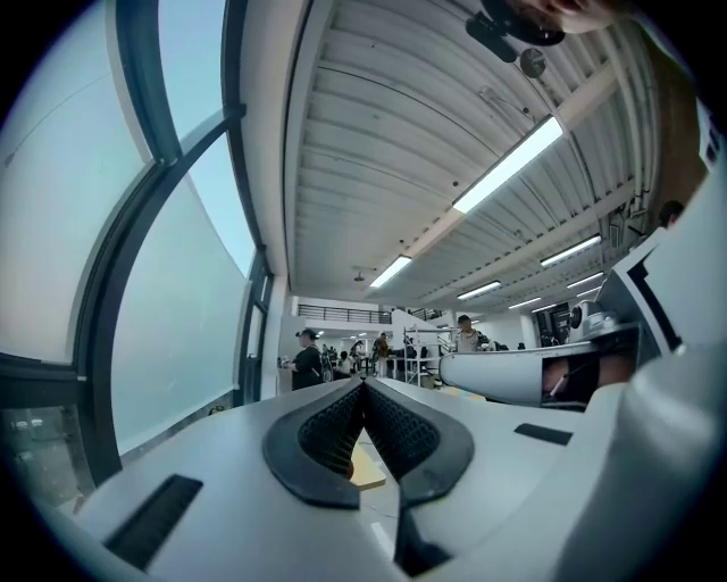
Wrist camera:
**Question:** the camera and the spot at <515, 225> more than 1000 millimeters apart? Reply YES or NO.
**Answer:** YES

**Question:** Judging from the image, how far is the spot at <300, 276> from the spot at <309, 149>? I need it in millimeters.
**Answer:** ~2845 millimeters

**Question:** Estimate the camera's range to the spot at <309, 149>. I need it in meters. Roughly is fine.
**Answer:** ~1.25 meters

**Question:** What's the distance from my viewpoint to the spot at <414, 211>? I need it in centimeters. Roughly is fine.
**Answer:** ~199 centimeters

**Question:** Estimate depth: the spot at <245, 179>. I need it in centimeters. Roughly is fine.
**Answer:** ~118 centimeters

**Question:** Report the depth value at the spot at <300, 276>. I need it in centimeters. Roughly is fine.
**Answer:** ~378 centimeters

